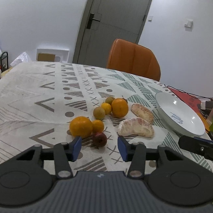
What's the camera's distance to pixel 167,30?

109.9 cm

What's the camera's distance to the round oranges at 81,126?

18.5 cm

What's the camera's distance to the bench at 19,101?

21.3 cm

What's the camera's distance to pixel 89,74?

42.9 cm

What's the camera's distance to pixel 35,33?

118.8 cm

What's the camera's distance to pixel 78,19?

126.0 cm

